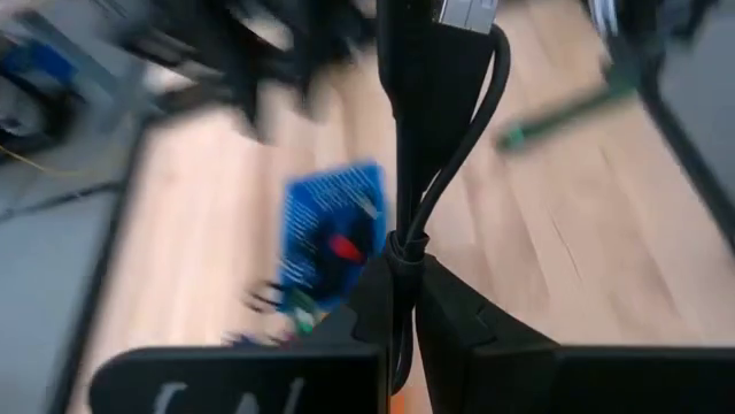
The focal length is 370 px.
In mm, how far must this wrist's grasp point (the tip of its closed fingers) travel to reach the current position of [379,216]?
279

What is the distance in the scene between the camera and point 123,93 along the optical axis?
8.580 ft

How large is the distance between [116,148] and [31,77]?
3.004ft

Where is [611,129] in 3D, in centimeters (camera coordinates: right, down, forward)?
(25.7, -8.7, 39.3)

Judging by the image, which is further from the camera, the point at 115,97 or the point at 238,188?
the point at 115,97

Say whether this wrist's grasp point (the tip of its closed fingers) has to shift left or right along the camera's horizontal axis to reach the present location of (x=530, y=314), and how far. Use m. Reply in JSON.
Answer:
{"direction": "right", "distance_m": 0.135}

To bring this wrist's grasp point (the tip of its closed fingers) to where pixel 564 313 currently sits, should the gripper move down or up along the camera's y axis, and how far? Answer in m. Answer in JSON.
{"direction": "down", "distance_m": 0.072}

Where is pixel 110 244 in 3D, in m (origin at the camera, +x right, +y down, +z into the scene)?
(-0.398, 0.052, 0.564)

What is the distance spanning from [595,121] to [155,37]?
0.415 meters

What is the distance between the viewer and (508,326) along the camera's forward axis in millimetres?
65

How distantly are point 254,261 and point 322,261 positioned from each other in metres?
0.115

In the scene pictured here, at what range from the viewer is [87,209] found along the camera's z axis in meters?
2.128

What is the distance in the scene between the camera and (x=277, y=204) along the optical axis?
49.8cm

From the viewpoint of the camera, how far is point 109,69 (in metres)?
2.681

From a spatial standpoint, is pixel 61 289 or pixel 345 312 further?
pixel 61 289

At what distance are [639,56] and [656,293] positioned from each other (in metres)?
0.265

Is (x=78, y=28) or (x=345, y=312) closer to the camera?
(x=345, y=312)

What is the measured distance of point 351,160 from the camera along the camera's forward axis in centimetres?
49.1

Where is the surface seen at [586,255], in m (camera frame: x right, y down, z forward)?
(0.201, 0.042, 0.345)

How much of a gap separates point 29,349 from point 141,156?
1.828 meters

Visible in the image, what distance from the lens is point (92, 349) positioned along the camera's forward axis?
0.491 meters

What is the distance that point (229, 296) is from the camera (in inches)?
17.98

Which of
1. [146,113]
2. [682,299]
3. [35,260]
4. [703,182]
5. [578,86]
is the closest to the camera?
[682,299]

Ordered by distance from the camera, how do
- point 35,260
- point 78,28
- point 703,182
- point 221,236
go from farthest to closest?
1. point 78,28
2. point 35,260
3. point 221,236
4. point 703,182

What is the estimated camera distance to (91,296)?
51.9 cm

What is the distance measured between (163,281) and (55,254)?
2124mm

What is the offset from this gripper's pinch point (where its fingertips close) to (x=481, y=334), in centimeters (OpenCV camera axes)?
(0.9, 0.2, -4.8)
